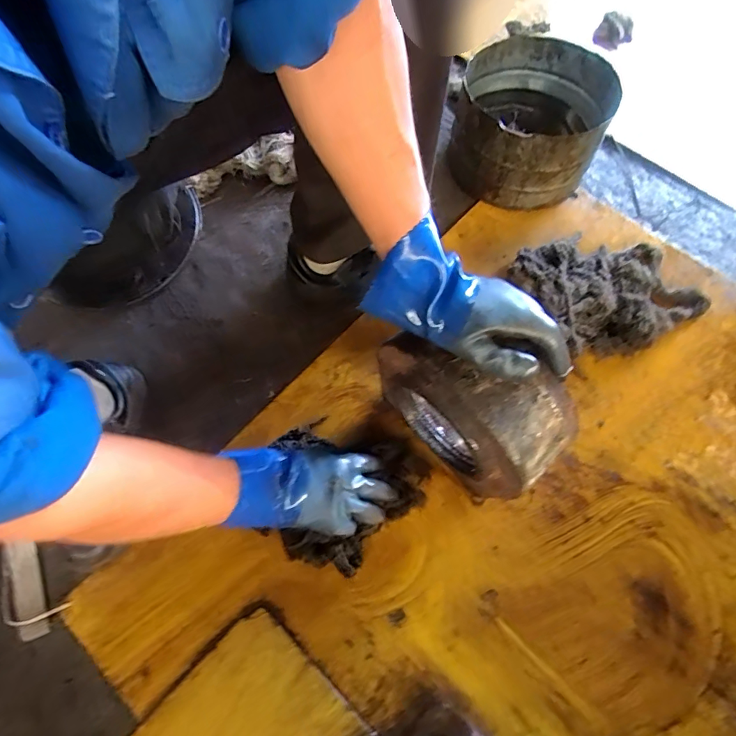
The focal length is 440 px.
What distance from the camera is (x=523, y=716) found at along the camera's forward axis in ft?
1.71

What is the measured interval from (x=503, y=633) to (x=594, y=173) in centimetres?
72.6

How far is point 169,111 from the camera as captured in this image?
1.011 feet

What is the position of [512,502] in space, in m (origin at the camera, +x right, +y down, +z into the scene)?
(0.197, 0.183, 0.605)

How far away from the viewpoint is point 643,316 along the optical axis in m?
0.62

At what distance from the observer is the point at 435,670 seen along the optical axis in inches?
21.18

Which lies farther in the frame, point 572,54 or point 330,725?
point 572,54

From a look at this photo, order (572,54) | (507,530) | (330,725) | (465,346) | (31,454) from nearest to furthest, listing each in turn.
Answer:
(31,454) → (465,346) → (330,725) → (507,530) → (572,54)

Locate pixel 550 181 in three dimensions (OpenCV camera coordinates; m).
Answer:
(0.279, -0.285, 0.680)

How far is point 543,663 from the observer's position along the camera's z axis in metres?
0.54

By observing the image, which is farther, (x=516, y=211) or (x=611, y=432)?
(x=516, y=211)

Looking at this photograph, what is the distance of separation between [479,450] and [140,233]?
1.524ft

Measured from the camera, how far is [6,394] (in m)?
0.24

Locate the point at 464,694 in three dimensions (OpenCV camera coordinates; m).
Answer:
(0.115, 0.390, 0.530)

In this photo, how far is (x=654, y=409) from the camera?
24.99 inches

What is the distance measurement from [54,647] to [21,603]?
0.229 feet

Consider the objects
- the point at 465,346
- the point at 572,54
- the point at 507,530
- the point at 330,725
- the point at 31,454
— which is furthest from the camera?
the point at 572,54

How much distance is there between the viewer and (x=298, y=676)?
533mm

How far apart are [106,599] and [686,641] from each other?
0.72 meters

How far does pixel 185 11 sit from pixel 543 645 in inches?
27.12

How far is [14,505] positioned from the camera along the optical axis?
242 millimetres

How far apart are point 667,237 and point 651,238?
0.04 m

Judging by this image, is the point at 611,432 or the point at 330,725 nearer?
the point at 330,725
